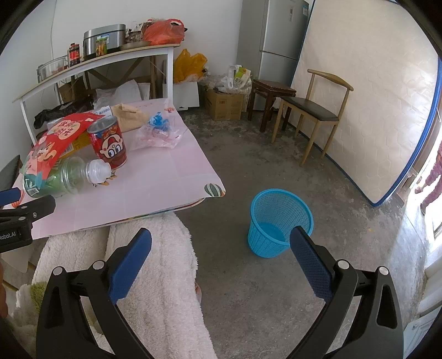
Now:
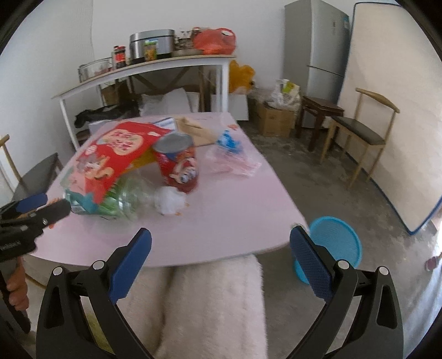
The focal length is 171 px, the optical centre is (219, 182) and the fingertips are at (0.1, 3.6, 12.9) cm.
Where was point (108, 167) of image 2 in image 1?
[53, 150]
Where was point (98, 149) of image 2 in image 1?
[47, 138]
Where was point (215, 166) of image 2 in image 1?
[142, 142]
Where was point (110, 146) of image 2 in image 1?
[56, 134]
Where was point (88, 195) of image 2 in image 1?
[38, 174]
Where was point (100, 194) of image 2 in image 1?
[46, 172]
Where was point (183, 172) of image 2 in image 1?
[110, 148]
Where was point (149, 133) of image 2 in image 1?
[86, 119]
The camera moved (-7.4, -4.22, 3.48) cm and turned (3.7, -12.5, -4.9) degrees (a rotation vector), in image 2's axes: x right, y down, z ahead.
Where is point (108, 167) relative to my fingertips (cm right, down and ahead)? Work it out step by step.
Match in image 1: (53, 150)
Lens distortion: too large to triangulate
Depth ≈ 20.8 cm
Right of the camera ≈ -15.9 cm
Down from the camera ≈ -2.2 cm
Offset = (right, down, depth) - fingertips = (-15.9, -2.2, 20.8) - (0.1, 3.6, 12.9) = (-16.0, -5.8, 7.9) cm
Is that point where the fingertips would close? no
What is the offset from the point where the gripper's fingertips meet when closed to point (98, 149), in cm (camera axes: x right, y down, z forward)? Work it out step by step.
Match in image 1: (47, 138)
Lens distortion: too large to triangulate
Depth ≈ 23.4 cm
Right of the camera ≈ -20.7 cm
Down from the camera ≈ -5.6 cm
Offset = (right, down, depth) - fingertips = (-20.7, -5.6, 23.4) - (0.1, 3.6, 12.9) = (-20.8, -9.2, 10.5) cm
Is that point where the fingertips would close? no
